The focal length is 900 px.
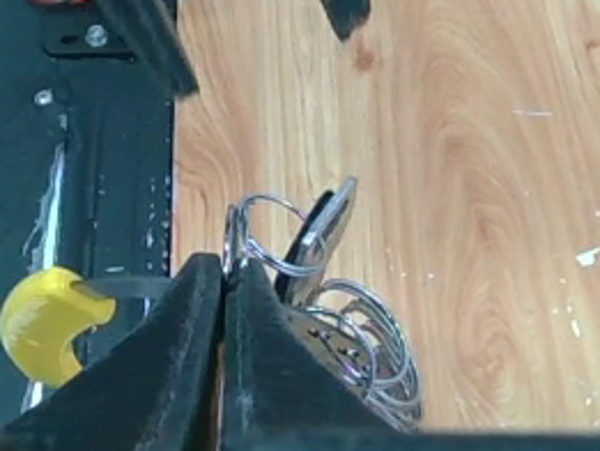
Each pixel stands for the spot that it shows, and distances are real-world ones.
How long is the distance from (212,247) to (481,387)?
6.24 inches

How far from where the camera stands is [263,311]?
11.7cm

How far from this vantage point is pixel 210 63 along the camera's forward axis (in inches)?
21.40

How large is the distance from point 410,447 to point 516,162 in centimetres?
50.1

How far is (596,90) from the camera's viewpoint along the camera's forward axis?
1.771 ft

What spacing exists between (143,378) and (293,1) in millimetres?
499

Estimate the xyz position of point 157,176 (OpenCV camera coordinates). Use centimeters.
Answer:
(-8.2, -2.9, 50.9)

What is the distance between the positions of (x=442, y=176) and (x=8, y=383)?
0.260 meters

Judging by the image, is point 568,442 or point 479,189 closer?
point 568,442

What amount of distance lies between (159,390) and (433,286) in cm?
40.3

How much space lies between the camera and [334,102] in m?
0.533

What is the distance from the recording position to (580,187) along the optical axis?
51.2 centimetres

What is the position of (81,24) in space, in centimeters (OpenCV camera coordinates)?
(-13.6, -12.6, 54.6)

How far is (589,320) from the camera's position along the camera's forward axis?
1.567 ft

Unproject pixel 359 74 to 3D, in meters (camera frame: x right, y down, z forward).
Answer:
(0.036, -0.092, 0.542)

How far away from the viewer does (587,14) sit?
1.854 feet

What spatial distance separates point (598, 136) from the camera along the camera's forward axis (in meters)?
0.526

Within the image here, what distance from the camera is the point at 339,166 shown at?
515mm

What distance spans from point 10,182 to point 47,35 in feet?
0.336
